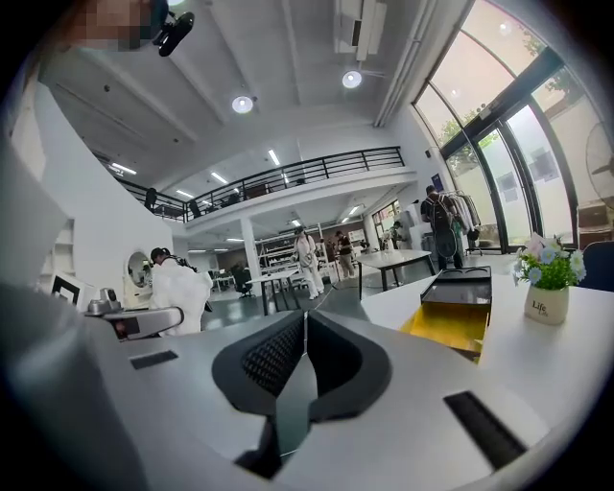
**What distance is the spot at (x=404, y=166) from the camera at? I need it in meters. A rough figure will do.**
3.8 m

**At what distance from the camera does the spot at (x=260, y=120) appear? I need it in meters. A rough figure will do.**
4.1 m

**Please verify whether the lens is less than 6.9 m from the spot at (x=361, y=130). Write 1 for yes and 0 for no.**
1

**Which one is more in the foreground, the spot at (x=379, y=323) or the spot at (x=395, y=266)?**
the spot at (x=379, y=323)

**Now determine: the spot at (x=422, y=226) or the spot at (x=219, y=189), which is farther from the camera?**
the spot at (x=219, y=189)

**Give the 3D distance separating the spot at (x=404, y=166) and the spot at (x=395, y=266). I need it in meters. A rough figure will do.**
4.3 m

